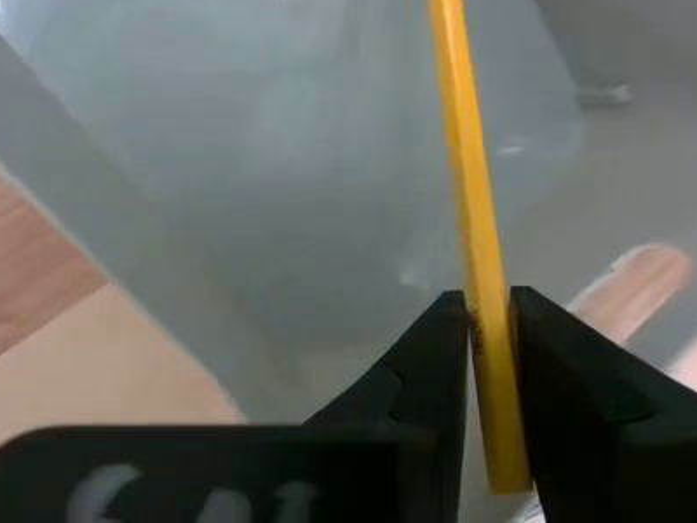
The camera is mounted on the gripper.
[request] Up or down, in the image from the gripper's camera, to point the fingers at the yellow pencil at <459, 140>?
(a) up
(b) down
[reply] (a)
